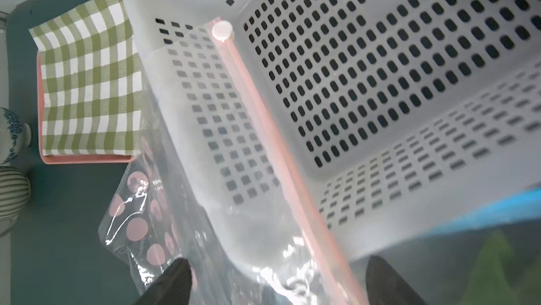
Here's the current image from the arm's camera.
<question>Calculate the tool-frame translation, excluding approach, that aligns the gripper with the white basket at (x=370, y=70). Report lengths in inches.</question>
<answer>right: 3.2, up: 1.5</answer>
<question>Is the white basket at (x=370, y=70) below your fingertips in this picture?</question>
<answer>no</answer>
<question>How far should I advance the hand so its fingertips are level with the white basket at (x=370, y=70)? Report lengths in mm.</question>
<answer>151</answer>
